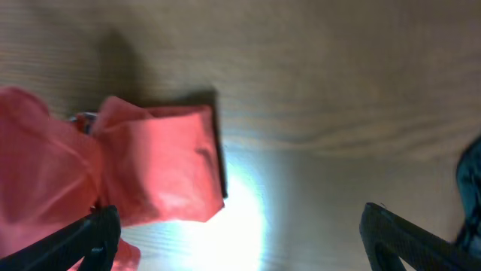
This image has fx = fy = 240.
<question>How far away is the coral cloth seen at (140, 168) from the hand's fingertips?
a: 213.6 cm
b: 24.2 cm
c: 50.0 cm
d: 103.4 cm</question>
<answer>b</answer>
